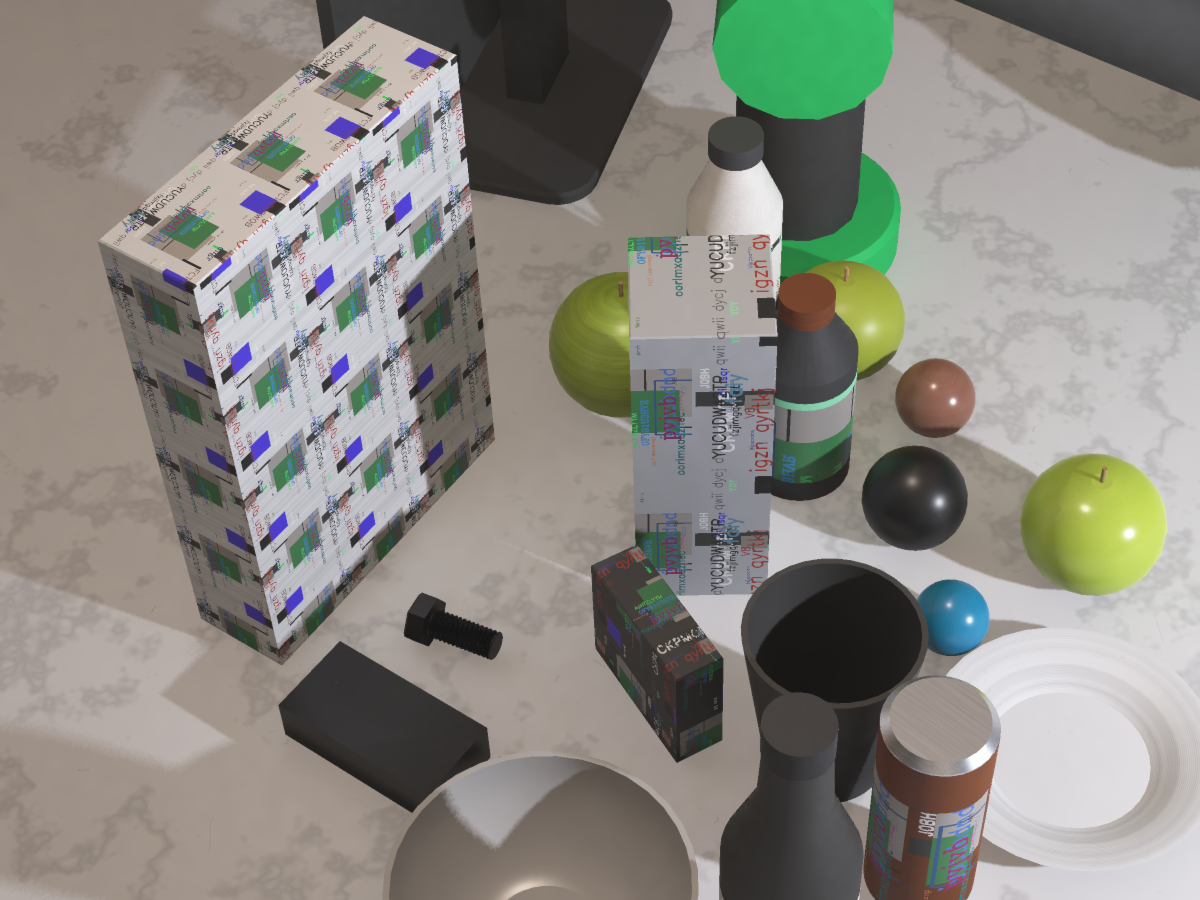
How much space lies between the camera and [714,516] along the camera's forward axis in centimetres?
114.3

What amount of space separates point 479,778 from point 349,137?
309 mm

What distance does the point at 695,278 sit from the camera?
3.512 feet

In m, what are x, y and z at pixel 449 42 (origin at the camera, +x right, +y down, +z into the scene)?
(-0.090, -0.244, 1.328)

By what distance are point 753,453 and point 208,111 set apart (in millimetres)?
547

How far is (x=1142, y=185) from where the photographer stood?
1398 mm

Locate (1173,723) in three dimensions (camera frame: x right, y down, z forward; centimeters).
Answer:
(28.8, 13.7, 111.6)

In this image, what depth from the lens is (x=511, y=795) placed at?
1.076 metres

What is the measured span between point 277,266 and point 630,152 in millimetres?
468

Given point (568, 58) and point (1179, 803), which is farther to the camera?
point (568, 58)

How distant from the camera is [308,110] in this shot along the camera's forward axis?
40.91 inches

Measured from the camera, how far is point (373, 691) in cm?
112.7

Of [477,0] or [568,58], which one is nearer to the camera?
[477,0]

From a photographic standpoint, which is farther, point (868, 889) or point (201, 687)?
point (201, 687)

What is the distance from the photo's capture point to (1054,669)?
3.749ft

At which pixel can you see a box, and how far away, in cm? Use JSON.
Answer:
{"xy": [703, 408], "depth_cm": 108.2}

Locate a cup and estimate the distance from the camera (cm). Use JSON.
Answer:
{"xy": [835, 650], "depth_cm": 111.6}

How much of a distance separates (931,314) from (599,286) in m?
0.216

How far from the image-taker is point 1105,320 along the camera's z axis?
132.1 centimetres
